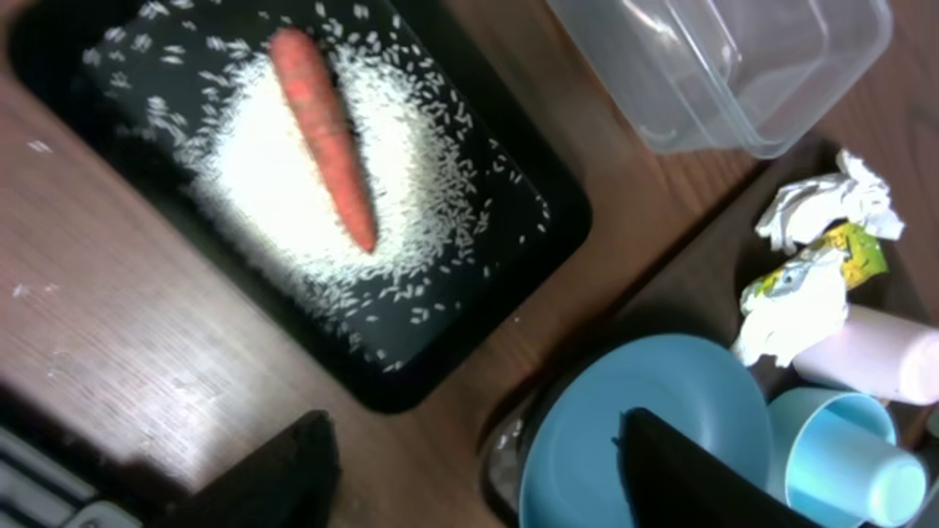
> To bring the carrot within the gripper's grasp, should the gripper travel toward the camera image's left side?
yes
> If I flick the black tray at (x=60, y=28) sideways toward whichever left-or-right border of the image is closest, does it go right or left?
left
> To line up the gripper with the carrot, which way, left or right, should the carrot be moved in the camera's view?
right
